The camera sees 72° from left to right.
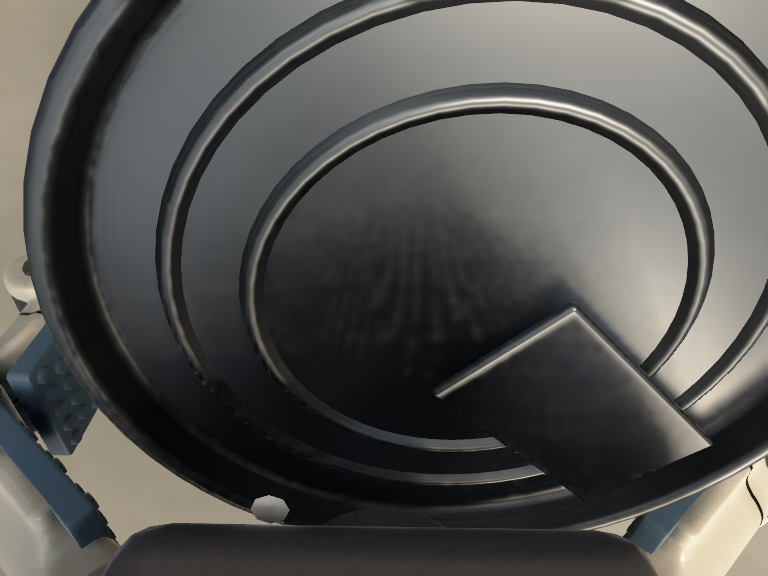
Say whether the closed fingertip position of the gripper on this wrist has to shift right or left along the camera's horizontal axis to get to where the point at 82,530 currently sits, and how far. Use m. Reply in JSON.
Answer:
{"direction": "left", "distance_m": 0.036}

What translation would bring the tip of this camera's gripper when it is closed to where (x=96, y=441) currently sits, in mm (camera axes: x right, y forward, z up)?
(-129, 103, -84)

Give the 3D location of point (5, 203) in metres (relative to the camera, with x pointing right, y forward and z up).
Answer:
(-0.119, 0.166, 0.027)

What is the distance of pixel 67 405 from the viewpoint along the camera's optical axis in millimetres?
94

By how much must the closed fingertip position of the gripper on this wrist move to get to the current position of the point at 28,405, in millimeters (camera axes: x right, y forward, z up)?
(-57, -52, -33)

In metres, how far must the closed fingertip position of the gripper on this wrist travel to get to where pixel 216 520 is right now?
0.221

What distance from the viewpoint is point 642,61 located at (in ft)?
0.098

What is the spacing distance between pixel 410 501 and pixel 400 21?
0.049 meters

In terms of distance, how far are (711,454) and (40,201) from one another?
0.192 feet

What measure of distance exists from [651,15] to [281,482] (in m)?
0.051

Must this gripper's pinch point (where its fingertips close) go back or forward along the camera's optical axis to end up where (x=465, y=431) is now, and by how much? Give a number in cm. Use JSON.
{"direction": "back", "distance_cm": 8.8}

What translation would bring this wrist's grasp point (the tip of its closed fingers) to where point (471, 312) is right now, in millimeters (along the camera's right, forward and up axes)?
(9, -98, -15)

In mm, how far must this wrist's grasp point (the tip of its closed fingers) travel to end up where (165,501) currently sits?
214

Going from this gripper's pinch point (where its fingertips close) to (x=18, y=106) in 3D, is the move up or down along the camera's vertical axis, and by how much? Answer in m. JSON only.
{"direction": "up", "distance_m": 0.037}

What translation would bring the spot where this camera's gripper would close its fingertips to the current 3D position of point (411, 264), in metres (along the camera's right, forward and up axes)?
(0.004, -0.101, -0.011)

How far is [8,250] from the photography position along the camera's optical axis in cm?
17.7

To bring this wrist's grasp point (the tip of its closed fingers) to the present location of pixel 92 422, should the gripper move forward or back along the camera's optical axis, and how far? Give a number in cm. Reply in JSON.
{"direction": "forward", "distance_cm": 9.4}

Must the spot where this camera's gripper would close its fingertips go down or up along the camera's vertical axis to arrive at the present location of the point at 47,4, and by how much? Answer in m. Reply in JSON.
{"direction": "up", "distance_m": 0.057}

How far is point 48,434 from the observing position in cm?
9.3

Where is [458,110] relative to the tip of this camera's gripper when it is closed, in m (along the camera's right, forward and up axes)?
(0.007, -0.109, -0.003)
